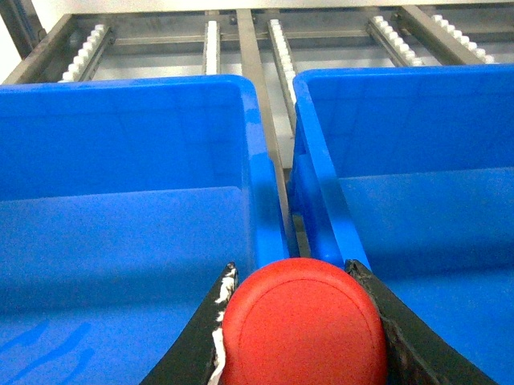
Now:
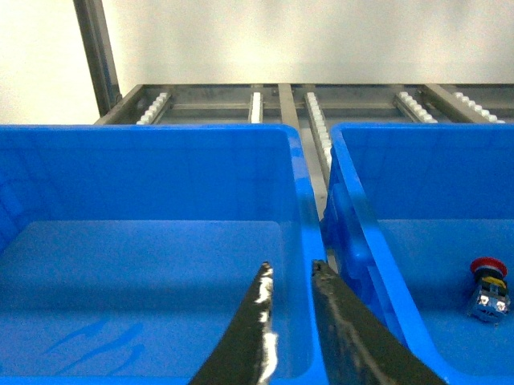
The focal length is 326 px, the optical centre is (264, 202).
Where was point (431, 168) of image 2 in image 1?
[410, 119]
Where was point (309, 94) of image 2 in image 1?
[273, 21]
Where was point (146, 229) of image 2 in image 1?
[87, 207]
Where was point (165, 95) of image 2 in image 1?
[101, 27]
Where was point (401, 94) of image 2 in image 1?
[375, 18]
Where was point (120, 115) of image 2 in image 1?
[46, 57]
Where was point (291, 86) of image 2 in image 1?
[251, 12]
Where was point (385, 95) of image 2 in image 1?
[357, 21]
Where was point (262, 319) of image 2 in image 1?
on the gripper
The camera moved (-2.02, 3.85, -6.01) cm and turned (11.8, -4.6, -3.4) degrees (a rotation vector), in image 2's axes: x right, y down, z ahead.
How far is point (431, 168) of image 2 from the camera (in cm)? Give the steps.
In image 1: (410, 119)
Lens distortion: small
With the camera's turn undone = (410, 119) rotated by (-11.8, 4.6, 3.4) degrees = (441, 196)
Disparity in y = 196 - 168 = 28 px
Pixels from centre = 196 - 202 = -6 px
Depth = (focal length * move down - pixels from centre * move ahead) / disparity = (326 * 3.85 - (-6) * (-6.01)) / 28 = (1255.1 - 36.06) / 28 = 1219.04 / 28 = 43.5 cm
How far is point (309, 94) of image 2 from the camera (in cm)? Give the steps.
In image 1: (273, 21)
Lens distortion: small
With the camera's turn undone = (273, 21) rotated by (-11.8, 4.6, 3.4) degrees = (306, 101)
Disparity in y = 101 - 94 = 7 px, too small to triangulate
Depth ~ 97.2 cm
